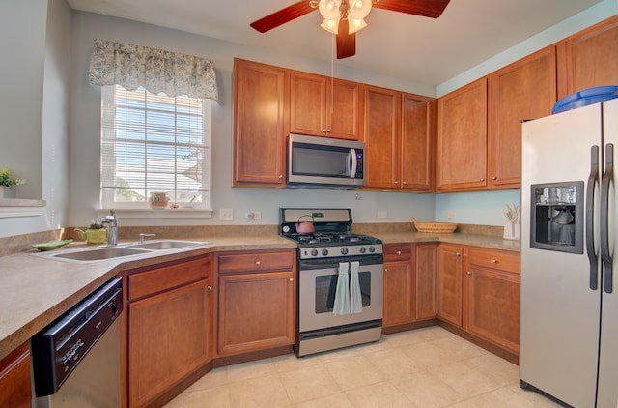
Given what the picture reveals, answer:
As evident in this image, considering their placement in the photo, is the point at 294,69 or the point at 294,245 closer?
the point at 294,245

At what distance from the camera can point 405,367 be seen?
2029 mm

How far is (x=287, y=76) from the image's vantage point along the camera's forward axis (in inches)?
95.7

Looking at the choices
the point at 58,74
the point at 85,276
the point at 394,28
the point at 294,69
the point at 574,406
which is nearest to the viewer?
the point at 85,276

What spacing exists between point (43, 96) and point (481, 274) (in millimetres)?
3431

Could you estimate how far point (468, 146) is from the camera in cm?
269

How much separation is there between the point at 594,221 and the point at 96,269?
2.50 m

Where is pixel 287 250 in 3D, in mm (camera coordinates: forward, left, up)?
(2146, 172, -372)

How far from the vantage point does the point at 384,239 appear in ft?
8.13

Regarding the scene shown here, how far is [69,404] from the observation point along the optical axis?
2.76 feet

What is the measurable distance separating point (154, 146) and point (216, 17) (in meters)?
1.17

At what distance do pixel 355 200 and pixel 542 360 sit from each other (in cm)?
191

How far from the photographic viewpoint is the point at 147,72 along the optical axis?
86.0 inches

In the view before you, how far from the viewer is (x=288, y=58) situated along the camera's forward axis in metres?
2.70

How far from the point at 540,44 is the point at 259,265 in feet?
9.92

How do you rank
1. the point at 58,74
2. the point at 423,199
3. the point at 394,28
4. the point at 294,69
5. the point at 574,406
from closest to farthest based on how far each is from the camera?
the point at 574,406 → the point at 58,74 → the point at 394,28 → the point at 294,69 → the point at 423,199

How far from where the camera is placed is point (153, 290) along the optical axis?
1537 millimetres

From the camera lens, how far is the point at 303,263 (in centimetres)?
213

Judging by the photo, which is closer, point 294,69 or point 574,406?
point 574,406

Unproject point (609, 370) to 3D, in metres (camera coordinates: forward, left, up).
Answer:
(1.40, -1.55, -0.86)

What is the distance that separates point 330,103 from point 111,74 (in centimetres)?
179

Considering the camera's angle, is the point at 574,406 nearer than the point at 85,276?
No

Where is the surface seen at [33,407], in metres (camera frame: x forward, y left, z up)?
(0.72, 0.73, -0.54)
